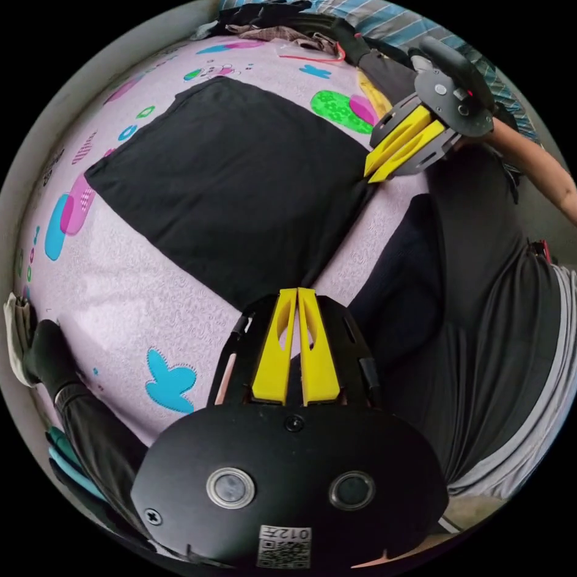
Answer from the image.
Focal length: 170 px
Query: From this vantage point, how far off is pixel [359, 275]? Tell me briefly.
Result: Around 216 mm.
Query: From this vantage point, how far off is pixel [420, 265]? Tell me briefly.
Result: Around 204 mm.
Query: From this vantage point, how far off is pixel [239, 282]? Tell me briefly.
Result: Around 188 mm.
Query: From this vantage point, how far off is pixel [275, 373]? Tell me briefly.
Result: Around 68 mm.
